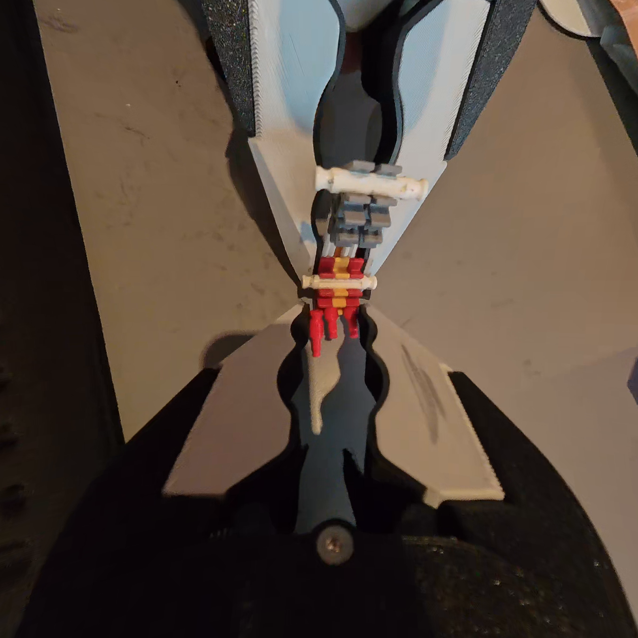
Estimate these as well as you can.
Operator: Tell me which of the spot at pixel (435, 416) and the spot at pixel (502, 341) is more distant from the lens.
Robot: the spot at pixel (502, 341)
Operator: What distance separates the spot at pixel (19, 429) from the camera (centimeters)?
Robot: 12.2 cm
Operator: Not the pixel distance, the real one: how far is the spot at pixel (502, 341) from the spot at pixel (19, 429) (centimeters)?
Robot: 20.8 cm
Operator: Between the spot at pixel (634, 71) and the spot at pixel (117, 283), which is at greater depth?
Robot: the spot at pixel (634, 71)
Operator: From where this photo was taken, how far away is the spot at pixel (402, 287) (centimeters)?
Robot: 16.2 cm
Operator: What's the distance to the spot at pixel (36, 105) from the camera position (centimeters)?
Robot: 16.9 cm
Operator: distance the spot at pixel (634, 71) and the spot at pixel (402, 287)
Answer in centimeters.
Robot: 19.7 cm
